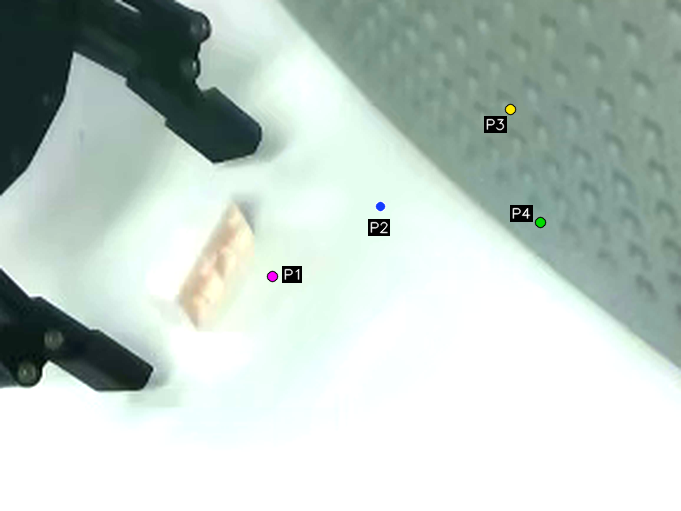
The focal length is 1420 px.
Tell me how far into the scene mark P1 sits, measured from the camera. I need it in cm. 35.3 centimeters.
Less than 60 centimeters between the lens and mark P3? Yes
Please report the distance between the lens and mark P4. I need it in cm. 29.7 centimeters from the camera.
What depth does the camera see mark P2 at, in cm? 35.5 centimeters from the camera.
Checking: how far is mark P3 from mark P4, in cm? Approximately 3.6 centimeters.
